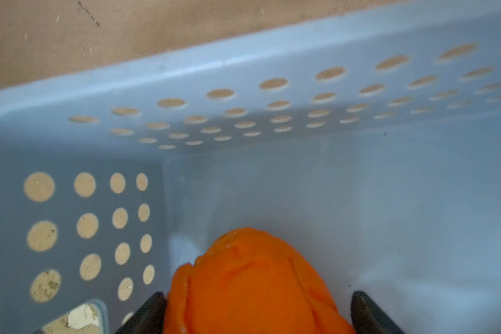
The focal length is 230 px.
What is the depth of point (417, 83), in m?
0.07
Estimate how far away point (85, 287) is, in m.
0.09
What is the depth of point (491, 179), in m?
0.12
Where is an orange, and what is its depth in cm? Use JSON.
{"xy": [255, 325], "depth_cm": 7.4}
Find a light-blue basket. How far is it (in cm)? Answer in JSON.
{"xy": [387, 133], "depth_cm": 12.3}
